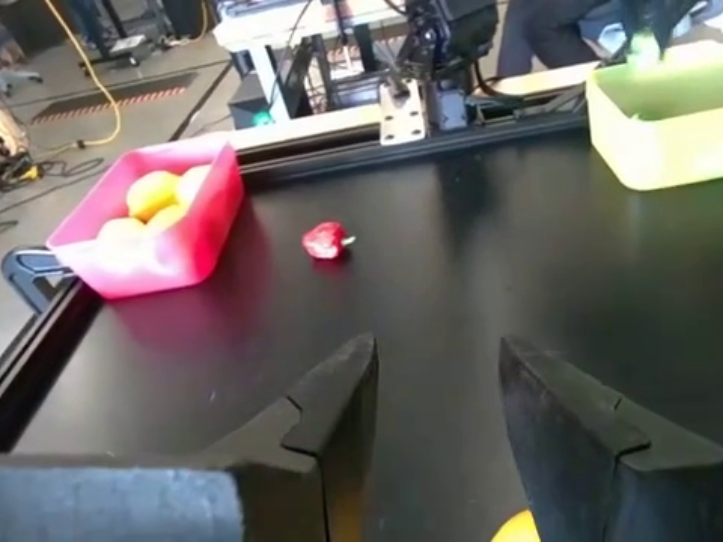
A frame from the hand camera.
[request] How far across, left or right, is the red pepper from the jaws? Give it in millimetres. No need to be exact. Format: JSON Positive means left.
[reply] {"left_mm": 73}
[request] What forward advance puts the fingertips level with the red pepper? Give it in millimetres. No need to be exact. Format: JSON
[reply] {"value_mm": 307}
